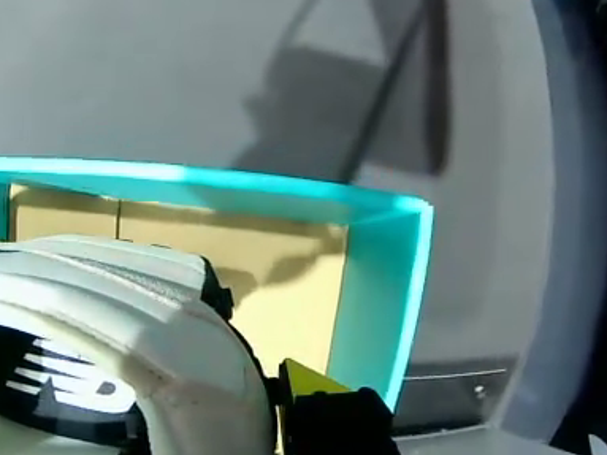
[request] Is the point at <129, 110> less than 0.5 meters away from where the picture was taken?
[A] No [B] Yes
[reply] [B]
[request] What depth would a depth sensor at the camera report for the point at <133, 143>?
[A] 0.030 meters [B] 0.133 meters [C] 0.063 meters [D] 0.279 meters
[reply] [D]
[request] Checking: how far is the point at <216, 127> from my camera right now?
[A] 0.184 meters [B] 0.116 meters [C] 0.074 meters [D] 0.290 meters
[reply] [D]
